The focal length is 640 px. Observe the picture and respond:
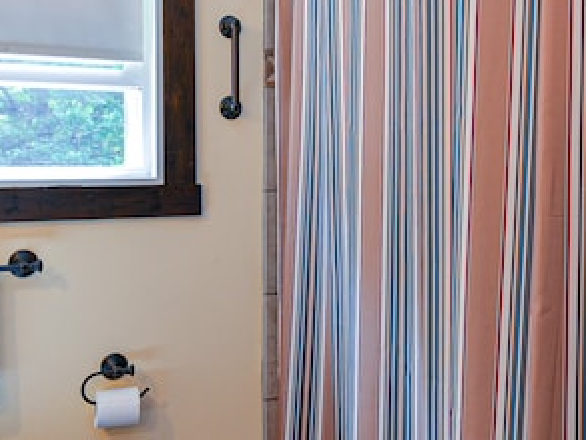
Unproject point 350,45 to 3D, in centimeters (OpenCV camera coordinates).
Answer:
(13, -39, 137)

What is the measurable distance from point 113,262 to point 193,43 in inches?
24.0

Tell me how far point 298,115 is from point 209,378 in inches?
30.2

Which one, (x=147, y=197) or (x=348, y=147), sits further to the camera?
(x=147, y=197)

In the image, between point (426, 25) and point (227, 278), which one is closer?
point (426, 25)

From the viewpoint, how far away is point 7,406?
1656 mm

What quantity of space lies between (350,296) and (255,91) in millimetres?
680

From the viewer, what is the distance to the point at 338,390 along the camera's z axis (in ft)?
5.05

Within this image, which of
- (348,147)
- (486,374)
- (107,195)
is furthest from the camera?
(107,195)

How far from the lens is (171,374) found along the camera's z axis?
178 cm

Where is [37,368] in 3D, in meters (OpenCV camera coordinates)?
(-0.62, 0.36, 1.67)

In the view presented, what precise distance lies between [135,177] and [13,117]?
0.33 m

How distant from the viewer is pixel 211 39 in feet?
5.66

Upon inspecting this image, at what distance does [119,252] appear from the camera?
1.70 meters

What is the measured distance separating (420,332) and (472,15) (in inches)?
22.0

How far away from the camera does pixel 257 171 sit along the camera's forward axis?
5.98ft

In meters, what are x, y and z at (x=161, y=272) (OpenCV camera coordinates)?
(-0.34, 0.13, 1.75)

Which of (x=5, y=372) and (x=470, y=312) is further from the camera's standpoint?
(x=5, y=372)

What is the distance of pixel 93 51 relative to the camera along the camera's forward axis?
1.64 m

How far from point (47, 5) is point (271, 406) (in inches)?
48.7

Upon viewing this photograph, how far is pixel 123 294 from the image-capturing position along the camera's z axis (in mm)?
1717

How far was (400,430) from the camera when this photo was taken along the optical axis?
127cm

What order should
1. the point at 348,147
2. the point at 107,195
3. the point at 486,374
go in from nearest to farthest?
the point at 486,374, the point at 348,147, the point at 107,195
